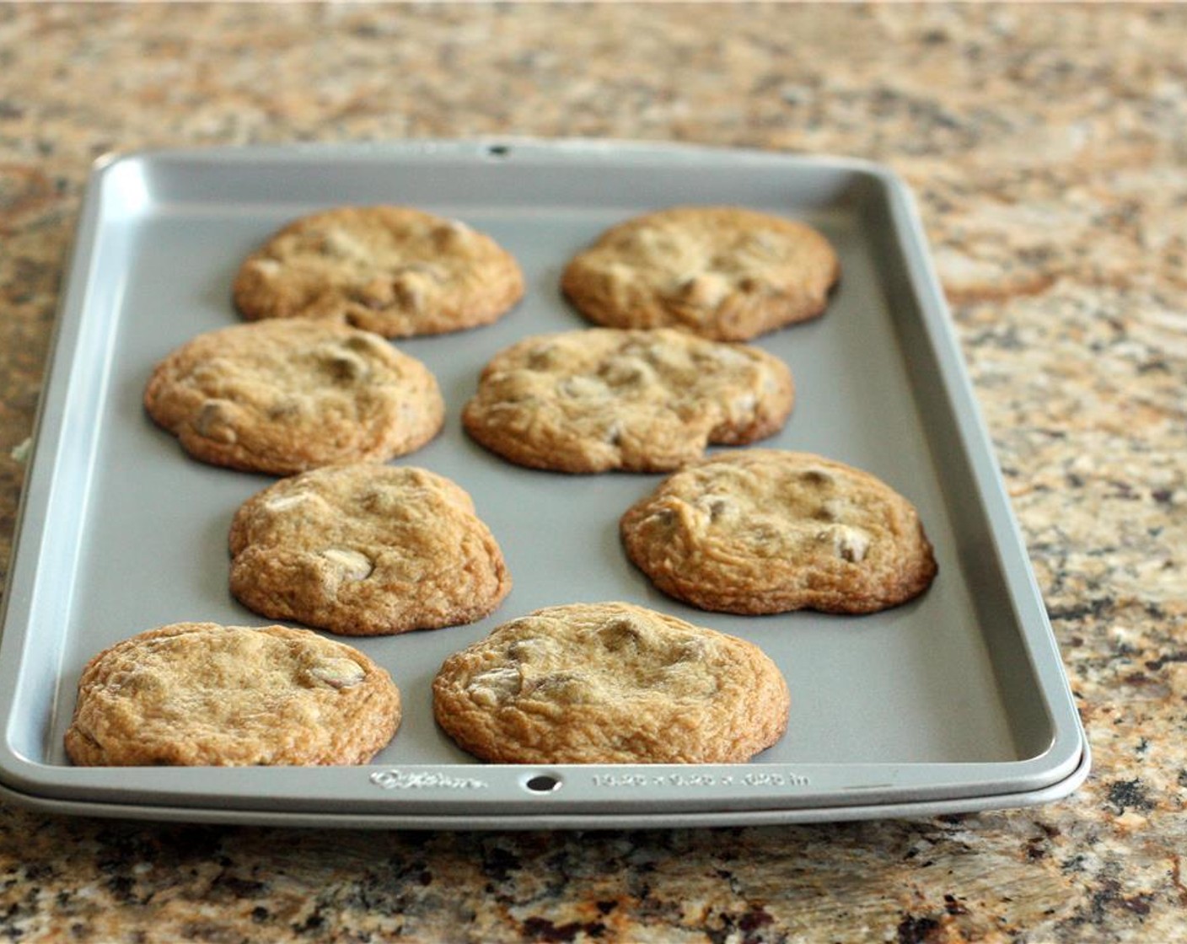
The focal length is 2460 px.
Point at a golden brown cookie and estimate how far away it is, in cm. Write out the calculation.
Location: (611, 689)
Endpoints: (433, 685), (786, 693)
Span in the image = √((786 - 433)² + (693 - 685)²) = 353 px
Physical span ≈ 8.1 cm
Depth = focal length × physical span / span in the image = 2460 × 8.1 / 353 = 56.4 cm
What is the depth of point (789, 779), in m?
0.528
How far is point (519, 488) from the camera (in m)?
0.649
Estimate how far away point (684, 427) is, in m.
0.659
